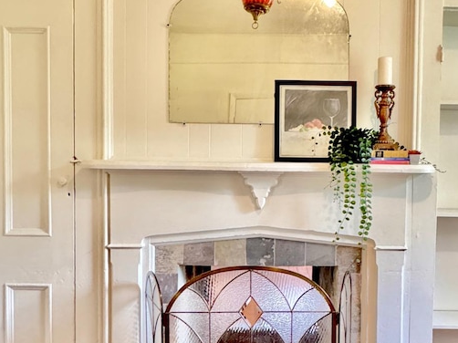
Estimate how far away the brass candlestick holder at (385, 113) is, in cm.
196.7
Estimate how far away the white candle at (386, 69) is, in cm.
190.3
